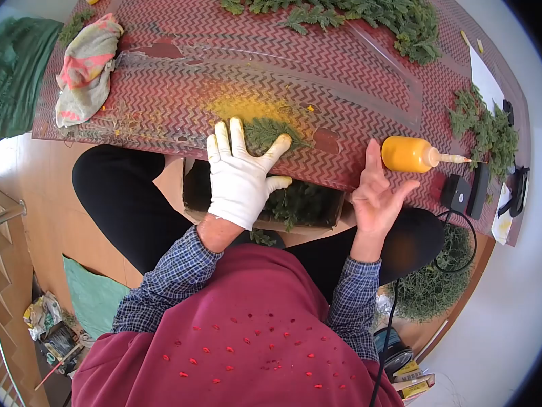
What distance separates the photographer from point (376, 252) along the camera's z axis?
1.015ft

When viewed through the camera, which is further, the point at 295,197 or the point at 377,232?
the point at 295,197

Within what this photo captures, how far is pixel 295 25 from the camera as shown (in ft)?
0.89

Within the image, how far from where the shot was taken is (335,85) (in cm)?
31.4

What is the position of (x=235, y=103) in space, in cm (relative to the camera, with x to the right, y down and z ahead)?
(-5.6, -16.5, 31.3)

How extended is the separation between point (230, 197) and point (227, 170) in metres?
0.04

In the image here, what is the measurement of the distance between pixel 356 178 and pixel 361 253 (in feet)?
0.43

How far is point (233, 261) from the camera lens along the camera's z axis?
349 millimetres

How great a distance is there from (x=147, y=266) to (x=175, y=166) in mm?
450

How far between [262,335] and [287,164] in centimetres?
25.9

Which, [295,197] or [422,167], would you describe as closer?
[422,167]

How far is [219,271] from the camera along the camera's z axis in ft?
1.07

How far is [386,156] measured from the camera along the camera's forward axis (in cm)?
32.4

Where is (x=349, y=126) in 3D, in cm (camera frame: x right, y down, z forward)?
(13.9, -13.4, 33.2)

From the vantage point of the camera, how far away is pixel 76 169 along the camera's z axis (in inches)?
9.37

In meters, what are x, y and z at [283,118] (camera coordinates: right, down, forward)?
(0.022, -0.139, 0.323)

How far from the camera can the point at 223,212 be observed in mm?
273

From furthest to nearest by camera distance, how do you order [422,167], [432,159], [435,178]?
1. [435,178]
2. [422,167]
3. [432,159]

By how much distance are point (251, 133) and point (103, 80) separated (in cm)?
33.1

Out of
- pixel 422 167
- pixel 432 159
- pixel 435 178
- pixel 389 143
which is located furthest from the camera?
pixel 435 178

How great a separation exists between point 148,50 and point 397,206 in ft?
1.74

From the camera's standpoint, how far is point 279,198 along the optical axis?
20.82 inches
